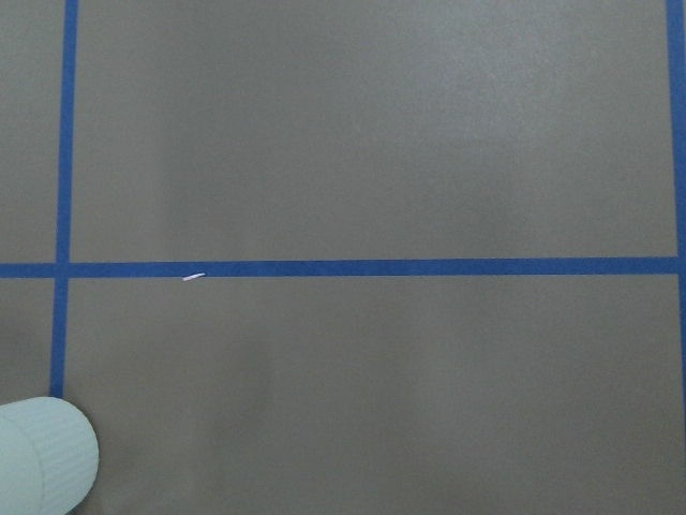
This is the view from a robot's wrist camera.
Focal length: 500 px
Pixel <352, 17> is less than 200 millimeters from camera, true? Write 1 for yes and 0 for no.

0

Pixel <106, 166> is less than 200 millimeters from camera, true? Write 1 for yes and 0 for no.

0

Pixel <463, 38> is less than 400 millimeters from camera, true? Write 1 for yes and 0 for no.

1

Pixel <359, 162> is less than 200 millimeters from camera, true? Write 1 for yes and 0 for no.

0

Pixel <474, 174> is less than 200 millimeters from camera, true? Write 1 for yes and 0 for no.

0

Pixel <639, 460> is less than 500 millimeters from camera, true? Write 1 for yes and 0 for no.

1

